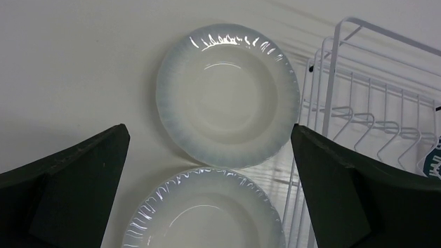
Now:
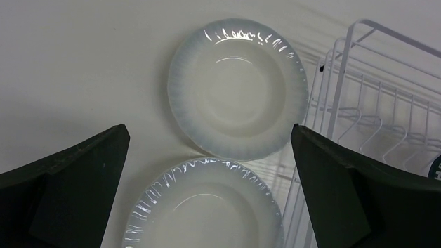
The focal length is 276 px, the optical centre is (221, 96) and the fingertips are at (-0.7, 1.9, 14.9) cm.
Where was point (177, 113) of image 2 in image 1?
[167, 124]
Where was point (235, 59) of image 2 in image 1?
[224, 64]
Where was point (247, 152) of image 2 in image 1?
[242, 159]
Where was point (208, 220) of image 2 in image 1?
[206, 232]
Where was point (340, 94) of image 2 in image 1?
[332, 93]
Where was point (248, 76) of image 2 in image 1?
[238, 81]
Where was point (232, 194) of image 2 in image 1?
[229, 203]
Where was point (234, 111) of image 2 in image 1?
[226, 117]
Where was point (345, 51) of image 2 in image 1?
[334, 50]
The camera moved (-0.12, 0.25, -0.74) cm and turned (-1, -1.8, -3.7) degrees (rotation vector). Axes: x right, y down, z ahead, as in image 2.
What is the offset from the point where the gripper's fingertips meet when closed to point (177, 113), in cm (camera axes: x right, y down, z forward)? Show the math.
Same point in image 1: (167, 124)
Lens distortion: small
With the camera's turn undone = (167, 124) rotated by (1, 1.8, 3.7) degrees = (174, 116)
Parallax in x = 174 - 177 = -3 px, too small to triangulate
Depth ≈ 32.5 cm
Right of the camera = (x - centre x) * depth / focal length = (177 - 221) * 32.5 / 276 = -5.2 cm
Down from the camera = (y - centre y) * depth / focal length = (113 - 96) * 32.5 / 276 = 2.0 cm
From the fingertips = (right, down, depth) - fingertips = (-5.2, 2.0, 32.5) - (-0.7, 1.9, 14.9) = (-4.5, 0.1, 17.6) cm
Between the fingers? no
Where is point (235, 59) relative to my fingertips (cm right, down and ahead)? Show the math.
Same point in image 1: (224, 64)
Lens distortion: small
With the camera's turn undone = (224, 64) rotated by (1, 1.8, 3.7) degrees = (235, 60)
Parallax in y = 60 - 59 = 1 px, too small to triangulate
Depth ≈ 37.3 cm
Right of the camera = (x - centre x) * depth / focal length = (235 - 221) * 37.3 / 276 = 1.9 cm
Down from the camera = (y - centre y) * depth / focal length = (59 - 96) * 37.3 / 276 = -5.0 cm
From the fingertips = (right, down, depth) - fingertips = (1.9, -5.0, 37.3) - (-0.7, 1.9, 14.9) = (2.6, -6.9, 22.4) cm
Between the fingers? no
